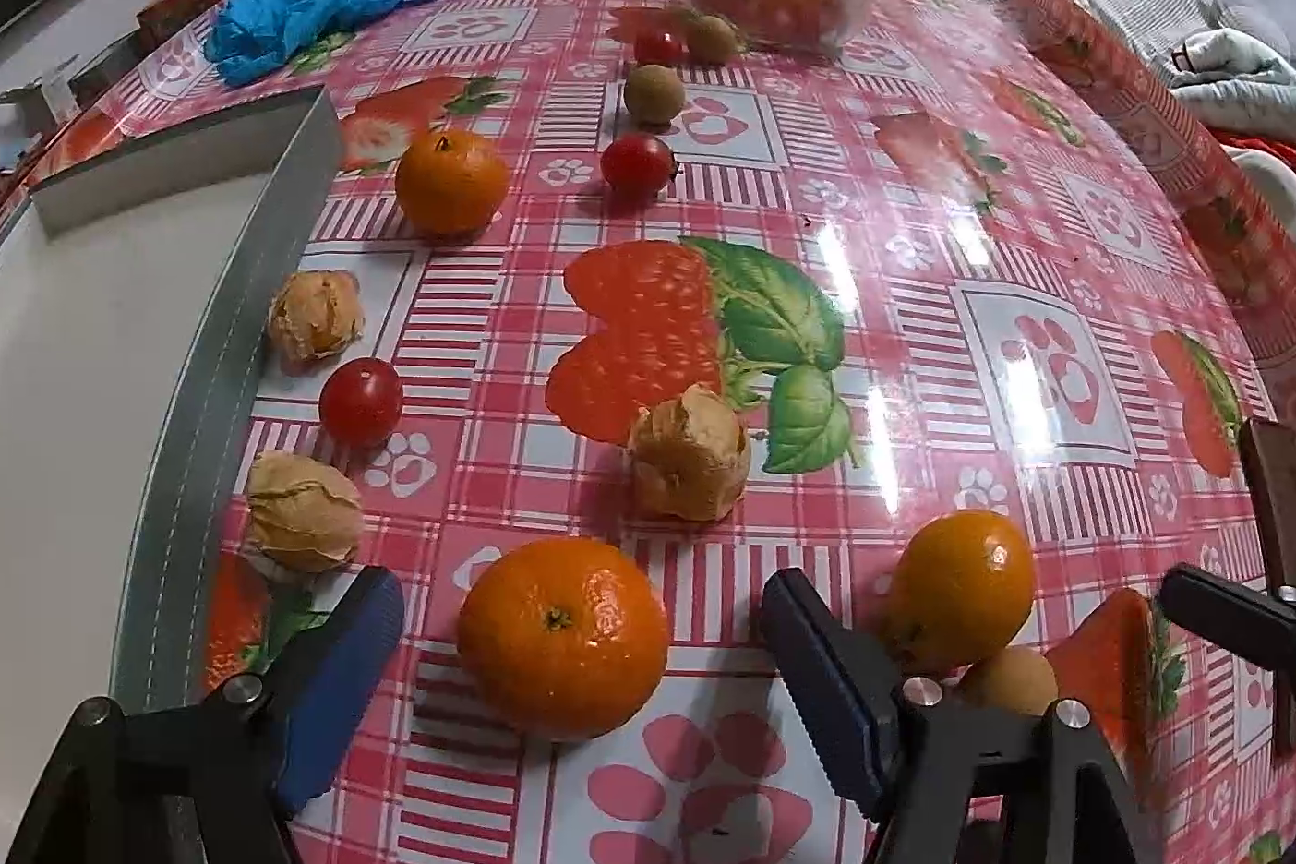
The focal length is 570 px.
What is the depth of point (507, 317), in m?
0.163
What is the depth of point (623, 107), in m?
0.223
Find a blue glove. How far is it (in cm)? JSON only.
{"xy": [258, 35], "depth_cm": 29.1}
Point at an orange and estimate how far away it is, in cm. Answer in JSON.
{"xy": [560, 630], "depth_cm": 8.9}
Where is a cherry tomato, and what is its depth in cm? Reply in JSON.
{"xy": [360, 405], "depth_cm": 13.0}
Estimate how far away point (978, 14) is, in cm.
36.2
